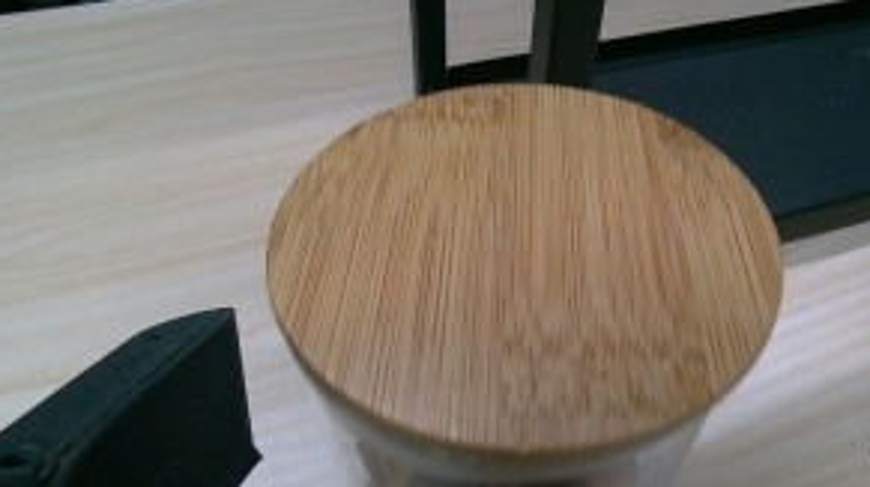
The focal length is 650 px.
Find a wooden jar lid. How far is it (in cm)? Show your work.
Location: (527, 273)
Edges: (270, 274), (781, 274)
Apparent span = 781 − 270 = 511 px
Actual span ≈ 6.3 cm
Depth = focal length × actual span / apparent span = 650 × 6.3 / 511 = 8.0 cm
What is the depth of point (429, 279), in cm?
7.9
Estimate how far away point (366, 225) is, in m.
0.085
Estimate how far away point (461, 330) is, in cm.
7.4
